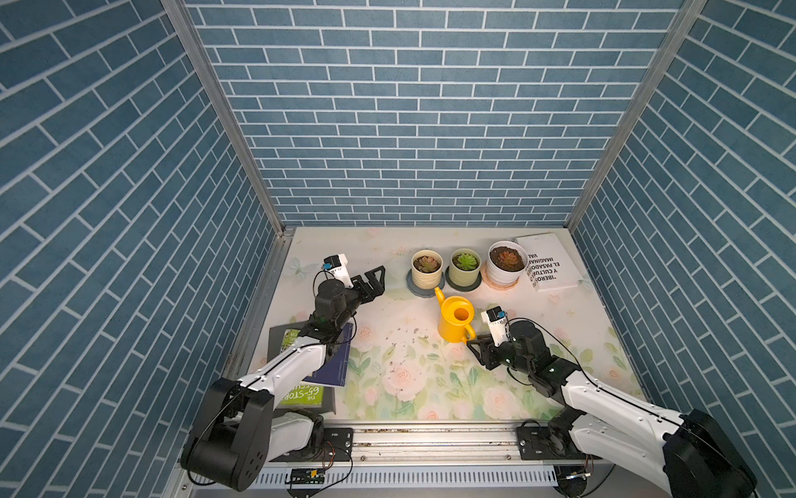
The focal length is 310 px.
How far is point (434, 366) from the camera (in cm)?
88.1
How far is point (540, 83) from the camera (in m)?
0.854
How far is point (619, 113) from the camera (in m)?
0.926
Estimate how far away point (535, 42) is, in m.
0.778
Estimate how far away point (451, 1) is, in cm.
71.5
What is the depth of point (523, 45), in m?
0.778
